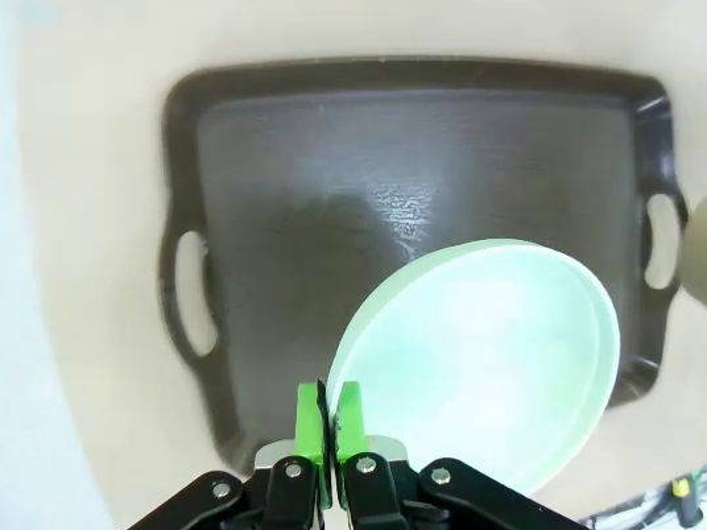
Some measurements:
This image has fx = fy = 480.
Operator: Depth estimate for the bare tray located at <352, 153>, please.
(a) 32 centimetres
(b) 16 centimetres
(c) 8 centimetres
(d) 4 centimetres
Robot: a
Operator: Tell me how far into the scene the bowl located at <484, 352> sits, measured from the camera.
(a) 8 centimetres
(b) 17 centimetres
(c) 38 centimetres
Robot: b
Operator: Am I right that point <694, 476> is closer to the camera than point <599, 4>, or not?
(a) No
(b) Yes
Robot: a
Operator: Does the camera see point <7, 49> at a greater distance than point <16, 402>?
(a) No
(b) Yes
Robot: a
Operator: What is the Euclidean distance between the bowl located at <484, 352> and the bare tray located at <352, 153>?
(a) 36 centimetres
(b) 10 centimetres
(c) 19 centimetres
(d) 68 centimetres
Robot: c
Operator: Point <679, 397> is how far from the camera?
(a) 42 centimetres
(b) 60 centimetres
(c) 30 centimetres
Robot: a
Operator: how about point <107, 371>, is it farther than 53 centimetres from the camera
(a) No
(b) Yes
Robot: a
